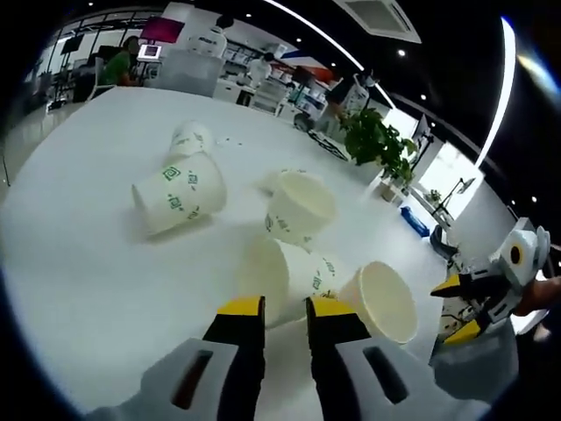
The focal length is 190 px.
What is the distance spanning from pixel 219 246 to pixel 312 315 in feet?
0.458

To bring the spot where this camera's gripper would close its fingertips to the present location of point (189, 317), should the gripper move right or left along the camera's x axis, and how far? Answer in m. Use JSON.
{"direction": "left", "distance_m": 0.077}

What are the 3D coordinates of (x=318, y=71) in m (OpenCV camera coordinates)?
(0.874, -3.658, 3.803)

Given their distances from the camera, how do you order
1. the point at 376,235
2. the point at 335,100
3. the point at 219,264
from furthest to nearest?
1. the point at 335,100
2. the point at 376,235
3. the point at 219,264

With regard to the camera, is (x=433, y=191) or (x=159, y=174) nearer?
(x=159, y=174)

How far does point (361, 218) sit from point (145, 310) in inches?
17.89

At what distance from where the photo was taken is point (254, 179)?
338 millimetres

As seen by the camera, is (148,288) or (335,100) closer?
(148,288)

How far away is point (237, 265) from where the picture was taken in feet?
0.612

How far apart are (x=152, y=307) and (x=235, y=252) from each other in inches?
4.36

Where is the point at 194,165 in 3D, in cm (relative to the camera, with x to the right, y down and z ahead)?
(-9.0, -4.5, 16.4)

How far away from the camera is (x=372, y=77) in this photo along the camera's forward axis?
1.225m

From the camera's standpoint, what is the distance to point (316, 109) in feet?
14.422

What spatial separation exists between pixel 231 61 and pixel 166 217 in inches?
154.20

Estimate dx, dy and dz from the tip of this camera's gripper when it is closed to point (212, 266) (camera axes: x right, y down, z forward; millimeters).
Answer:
(-71, 5, 47)

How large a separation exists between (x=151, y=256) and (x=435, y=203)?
4.238 metres

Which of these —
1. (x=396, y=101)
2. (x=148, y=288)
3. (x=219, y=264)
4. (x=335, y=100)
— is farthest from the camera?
(x=396, y=101)

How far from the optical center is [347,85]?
4.236 ft

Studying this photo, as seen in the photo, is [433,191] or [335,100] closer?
[335,100]

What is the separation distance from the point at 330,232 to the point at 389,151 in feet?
1.819

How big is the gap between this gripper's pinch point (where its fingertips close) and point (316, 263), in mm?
34

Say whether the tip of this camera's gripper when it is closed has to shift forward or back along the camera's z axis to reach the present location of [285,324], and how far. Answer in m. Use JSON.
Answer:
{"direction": "forward", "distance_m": 0.033}

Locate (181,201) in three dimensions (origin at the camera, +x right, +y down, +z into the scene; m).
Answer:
(-0.094, -0.009, 0.148)

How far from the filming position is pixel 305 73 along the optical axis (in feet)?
8.959

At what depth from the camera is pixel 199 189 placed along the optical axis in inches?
6.30

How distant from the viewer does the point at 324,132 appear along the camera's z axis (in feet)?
4.626

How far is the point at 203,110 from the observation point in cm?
56.4
